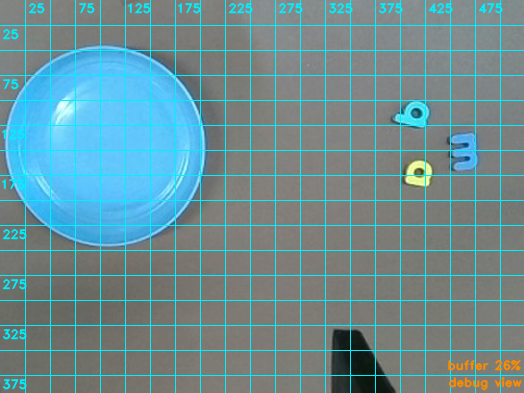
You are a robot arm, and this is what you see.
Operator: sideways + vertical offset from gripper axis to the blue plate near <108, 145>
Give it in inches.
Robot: left: 3.4; up: 0.4
